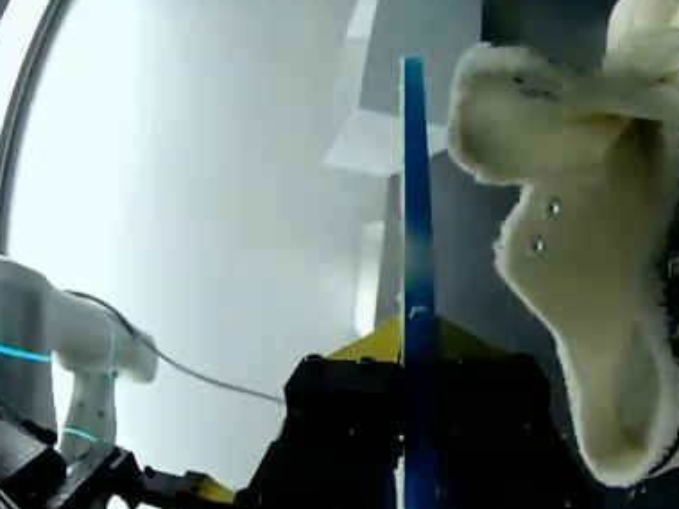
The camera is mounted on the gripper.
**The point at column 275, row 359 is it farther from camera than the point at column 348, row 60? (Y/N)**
Y.

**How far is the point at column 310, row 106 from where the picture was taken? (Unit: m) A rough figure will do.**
1.6

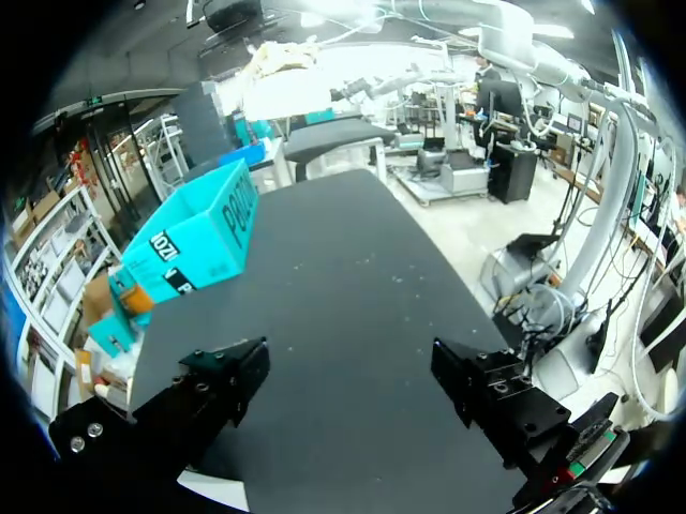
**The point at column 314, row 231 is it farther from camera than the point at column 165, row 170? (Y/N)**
N.

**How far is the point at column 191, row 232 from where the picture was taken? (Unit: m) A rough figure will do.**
0.3

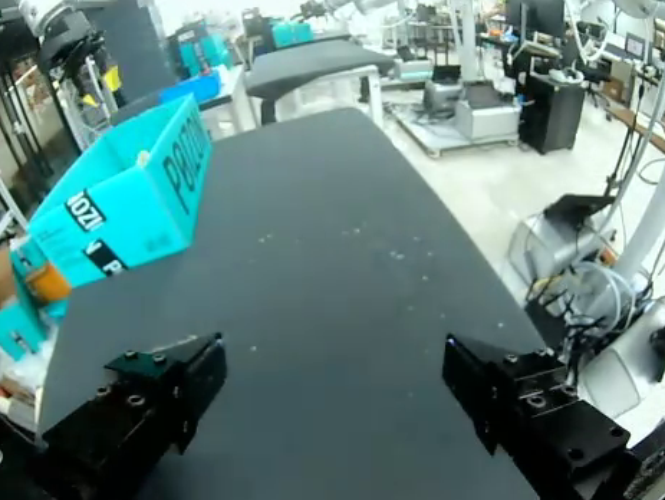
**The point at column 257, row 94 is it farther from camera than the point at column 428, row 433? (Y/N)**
Y.

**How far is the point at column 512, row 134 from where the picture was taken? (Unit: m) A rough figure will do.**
1.8

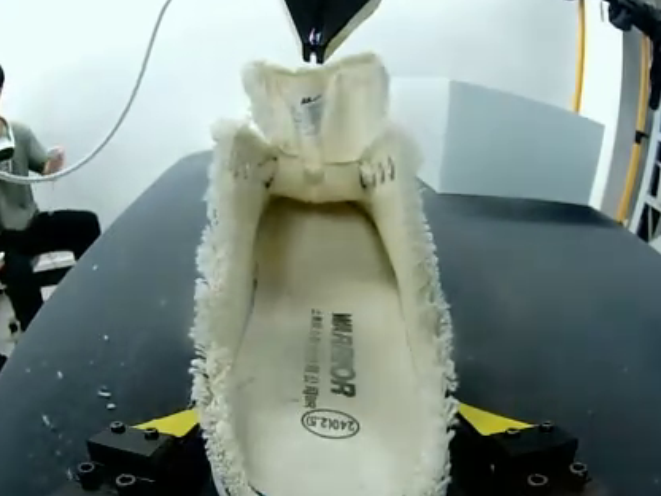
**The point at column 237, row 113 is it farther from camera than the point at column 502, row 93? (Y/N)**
Y.

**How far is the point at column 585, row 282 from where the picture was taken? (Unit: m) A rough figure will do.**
0.2

